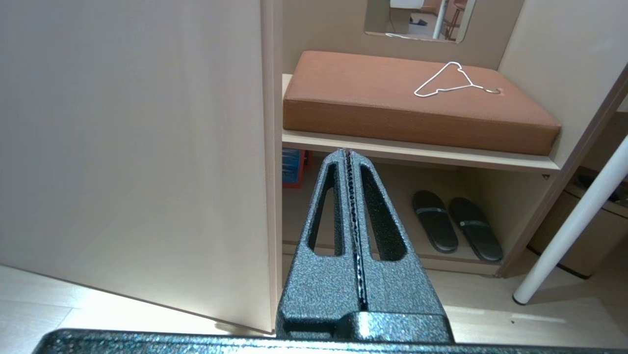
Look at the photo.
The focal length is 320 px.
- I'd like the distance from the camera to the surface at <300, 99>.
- 78.5 cm
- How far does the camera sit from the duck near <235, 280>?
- I can't tell, because I don't see any duck.
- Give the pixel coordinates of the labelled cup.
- I can't see the labelled cup here.
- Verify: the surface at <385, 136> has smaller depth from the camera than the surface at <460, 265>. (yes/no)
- yes
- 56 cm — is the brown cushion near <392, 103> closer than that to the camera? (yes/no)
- no
